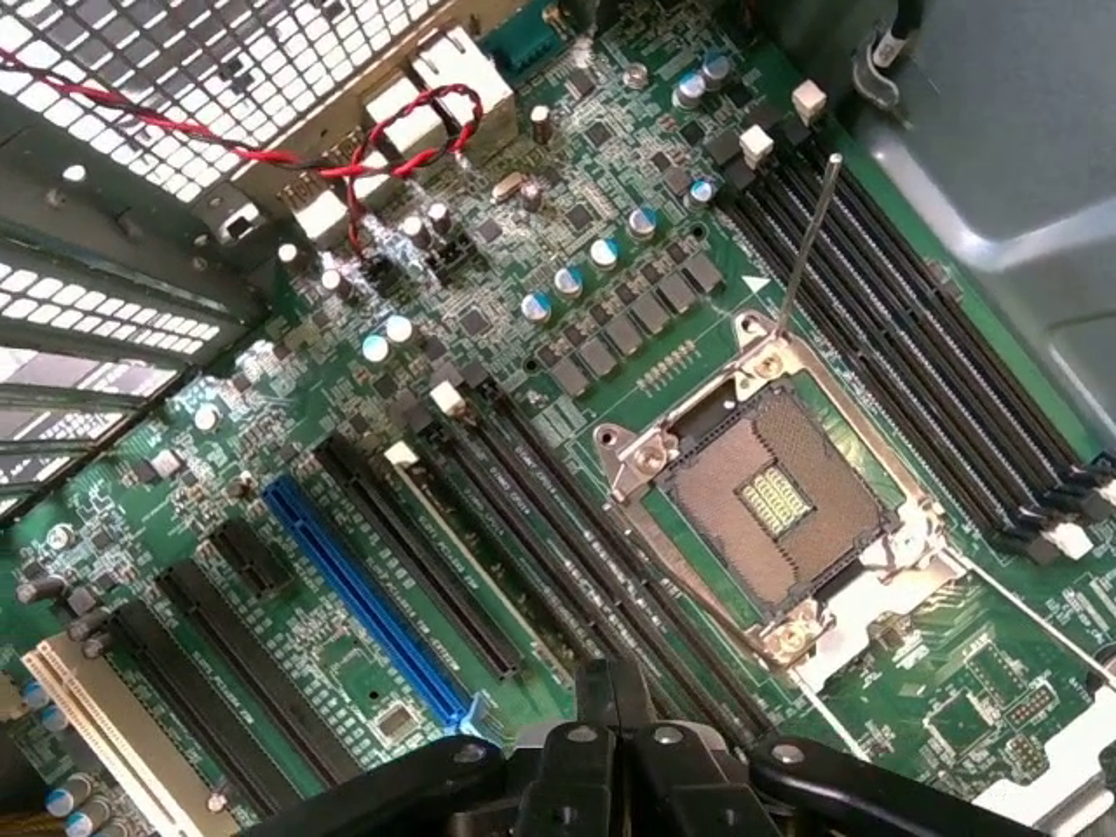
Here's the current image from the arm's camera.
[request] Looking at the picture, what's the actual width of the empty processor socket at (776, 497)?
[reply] 4.9 cm
